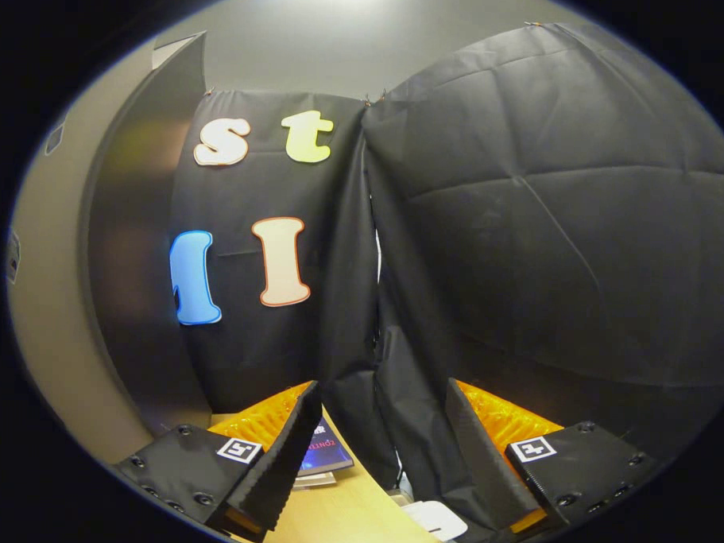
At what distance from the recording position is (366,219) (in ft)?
3.024

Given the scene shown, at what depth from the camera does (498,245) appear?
0.434 meters

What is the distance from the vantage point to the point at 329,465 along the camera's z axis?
0.387 m

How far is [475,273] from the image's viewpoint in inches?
19.81

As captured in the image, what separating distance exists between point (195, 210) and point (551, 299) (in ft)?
3.054

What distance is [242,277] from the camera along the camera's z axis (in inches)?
29.43

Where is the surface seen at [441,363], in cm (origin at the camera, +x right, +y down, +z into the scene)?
(22.6, 30.3, 66.6)

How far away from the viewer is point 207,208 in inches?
26.38

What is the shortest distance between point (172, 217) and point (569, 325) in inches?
39.69

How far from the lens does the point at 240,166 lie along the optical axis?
71.4cm

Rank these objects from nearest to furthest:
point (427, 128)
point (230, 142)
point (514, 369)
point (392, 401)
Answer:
point (514, 369) → point (427, 128) → point (230, 142) → point (392, 401)

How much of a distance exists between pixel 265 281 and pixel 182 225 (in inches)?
13.71

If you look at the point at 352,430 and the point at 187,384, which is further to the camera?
the point at 352,430

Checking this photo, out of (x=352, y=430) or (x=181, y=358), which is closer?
(x=181, y=358)

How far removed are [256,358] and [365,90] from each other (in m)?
1.374

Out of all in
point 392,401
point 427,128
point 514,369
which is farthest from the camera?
point 392,401

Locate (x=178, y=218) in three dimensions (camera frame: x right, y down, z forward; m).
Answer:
(-0.566, -0.187, 0.616)

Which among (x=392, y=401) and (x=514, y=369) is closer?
(x=514, y=369)

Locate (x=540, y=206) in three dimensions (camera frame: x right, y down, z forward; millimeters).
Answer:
(295, -128, 338)

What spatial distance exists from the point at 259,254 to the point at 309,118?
2.043 ft

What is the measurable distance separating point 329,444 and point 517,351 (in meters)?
0.473

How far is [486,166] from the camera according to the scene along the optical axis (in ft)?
1.407

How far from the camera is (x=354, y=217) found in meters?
0.927
